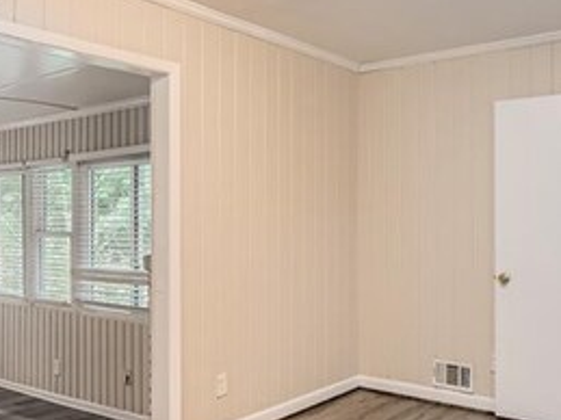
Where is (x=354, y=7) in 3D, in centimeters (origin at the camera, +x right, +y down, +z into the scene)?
(43, -116, 366)

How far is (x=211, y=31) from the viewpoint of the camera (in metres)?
3.80

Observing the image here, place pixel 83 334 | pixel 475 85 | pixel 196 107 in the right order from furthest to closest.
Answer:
pixel 83 334 > pixel 475 85 > pixel 196 107

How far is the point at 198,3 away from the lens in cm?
363

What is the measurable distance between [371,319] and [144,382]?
1769mm

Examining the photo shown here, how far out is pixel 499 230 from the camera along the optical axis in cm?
420

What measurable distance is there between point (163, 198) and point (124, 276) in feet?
5.24

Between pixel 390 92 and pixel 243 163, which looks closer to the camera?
pixel 243 163

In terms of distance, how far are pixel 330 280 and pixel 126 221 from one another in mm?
1652

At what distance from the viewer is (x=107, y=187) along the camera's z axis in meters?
5.21

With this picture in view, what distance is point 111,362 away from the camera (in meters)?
4.97

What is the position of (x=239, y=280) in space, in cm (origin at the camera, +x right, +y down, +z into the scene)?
(-25, 44, 395)

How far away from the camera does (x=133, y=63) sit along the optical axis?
10.9ft

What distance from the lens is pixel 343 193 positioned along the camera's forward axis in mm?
4860

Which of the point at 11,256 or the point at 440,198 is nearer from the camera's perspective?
the point at 440,198

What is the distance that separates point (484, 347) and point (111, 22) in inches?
123

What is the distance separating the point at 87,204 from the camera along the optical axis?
5.34 m

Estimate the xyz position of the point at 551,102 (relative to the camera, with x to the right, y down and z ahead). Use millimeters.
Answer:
(1728, -681, 4018)

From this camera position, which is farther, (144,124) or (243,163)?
(144,124)

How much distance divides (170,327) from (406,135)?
2.33 metres

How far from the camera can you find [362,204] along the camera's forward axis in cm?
499

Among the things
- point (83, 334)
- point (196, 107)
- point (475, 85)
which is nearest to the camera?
point (196, 107)

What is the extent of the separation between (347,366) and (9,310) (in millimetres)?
3226
